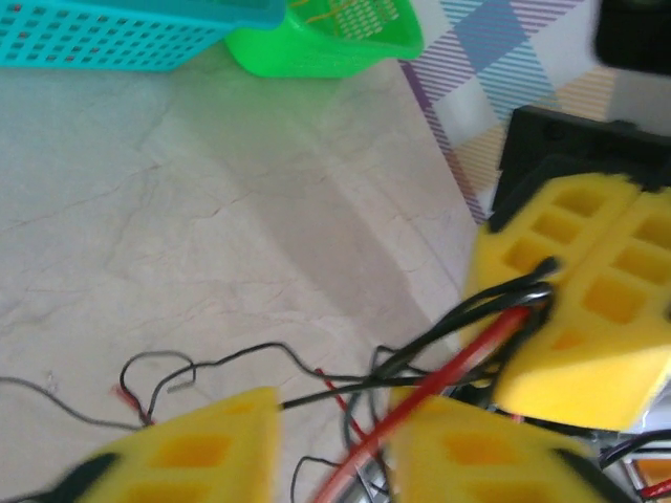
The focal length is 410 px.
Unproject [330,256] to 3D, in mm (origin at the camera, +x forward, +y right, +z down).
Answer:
(396, 1, 3)

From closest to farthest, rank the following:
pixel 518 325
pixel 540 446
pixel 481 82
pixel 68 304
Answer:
pixel 540 446
pixel 518 325
pixel 68 304
pixel 481 82

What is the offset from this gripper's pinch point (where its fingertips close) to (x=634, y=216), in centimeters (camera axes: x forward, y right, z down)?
(0.5, 7.3, -4.4)

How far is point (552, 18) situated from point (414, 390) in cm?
69.3

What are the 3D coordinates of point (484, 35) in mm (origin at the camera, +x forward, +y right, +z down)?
(644, 245, -344)

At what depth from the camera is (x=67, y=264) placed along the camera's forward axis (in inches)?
9.45

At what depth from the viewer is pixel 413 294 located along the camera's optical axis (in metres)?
0.467

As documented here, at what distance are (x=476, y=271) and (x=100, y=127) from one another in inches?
11.06

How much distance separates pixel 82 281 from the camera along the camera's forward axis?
0.242 meters

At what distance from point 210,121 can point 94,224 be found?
0.140 meters

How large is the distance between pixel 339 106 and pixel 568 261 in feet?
1.442

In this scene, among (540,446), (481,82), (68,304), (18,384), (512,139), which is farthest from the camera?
(481,82)

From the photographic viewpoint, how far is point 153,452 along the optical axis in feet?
0.214

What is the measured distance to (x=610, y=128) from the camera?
0.125m

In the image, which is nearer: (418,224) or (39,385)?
(39,385)

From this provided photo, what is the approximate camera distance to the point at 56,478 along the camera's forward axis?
0.204 m

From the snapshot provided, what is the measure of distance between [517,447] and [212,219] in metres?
0.287

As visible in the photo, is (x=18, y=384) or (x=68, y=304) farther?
(x=68, y=304)

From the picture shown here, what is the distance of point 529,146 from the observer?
142mm

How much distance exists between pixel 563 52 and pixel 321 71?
1.281 ft

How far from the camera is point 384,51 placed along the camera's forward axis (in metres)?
0.412

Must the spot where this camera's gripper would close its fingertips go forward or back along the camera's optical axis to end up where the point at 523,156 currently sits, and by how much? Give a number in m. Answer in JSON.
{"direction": "forward", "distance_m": 0.053}

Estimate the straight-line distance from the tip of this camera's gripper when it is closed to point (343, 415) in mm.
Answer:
265

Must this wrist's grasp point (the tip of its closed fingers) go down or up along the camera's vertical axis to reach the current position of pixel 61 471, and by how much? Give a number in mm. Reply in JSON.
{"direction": "down", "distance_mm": 75}

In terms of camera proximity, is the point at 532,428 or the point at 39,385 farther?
the point at 39,385

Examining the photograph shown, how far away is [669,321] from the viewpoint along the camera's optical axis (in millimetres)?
82

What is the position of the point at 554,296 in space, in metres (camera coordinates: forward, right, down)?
(0.090, 0.050, 0.010)
